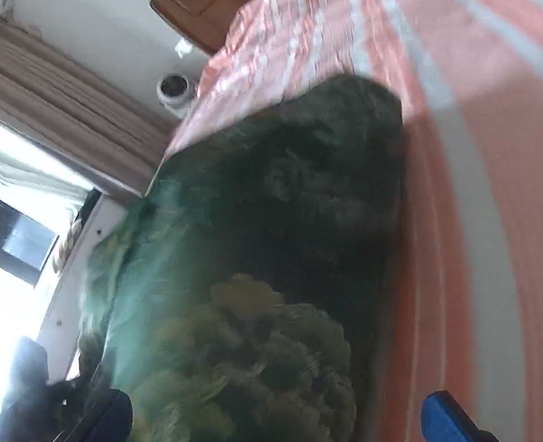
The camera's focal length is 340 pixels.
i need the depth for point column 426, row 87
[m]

0.295

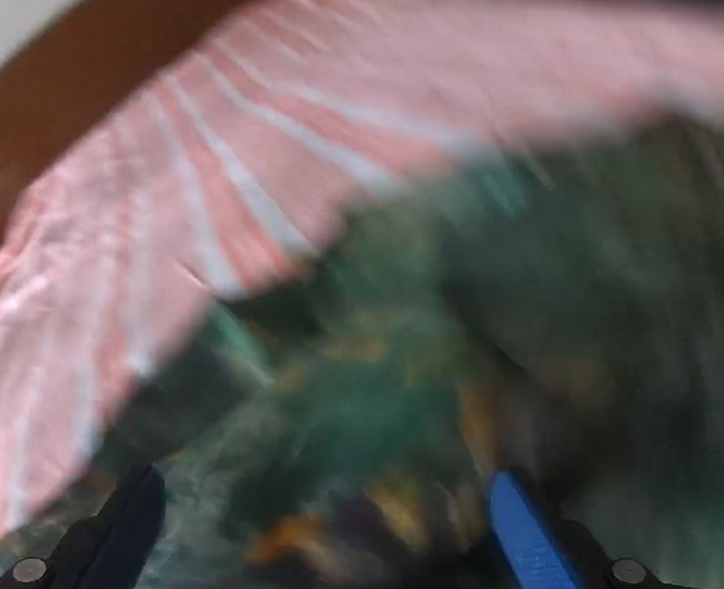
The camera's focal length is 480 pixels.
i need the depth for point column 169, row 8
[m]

1.358

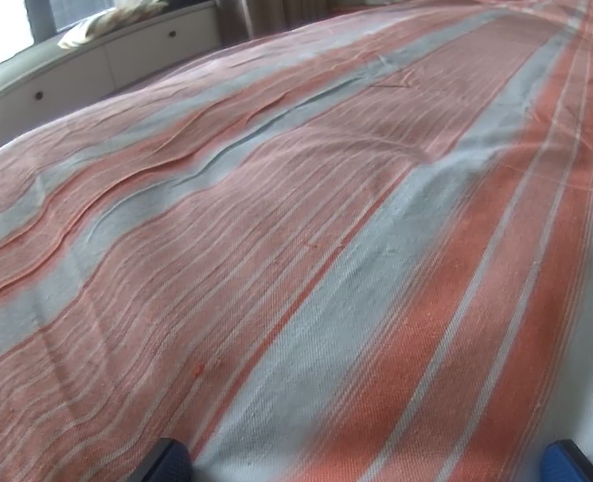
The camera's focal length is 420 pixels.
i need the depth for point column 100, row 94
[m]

1.490

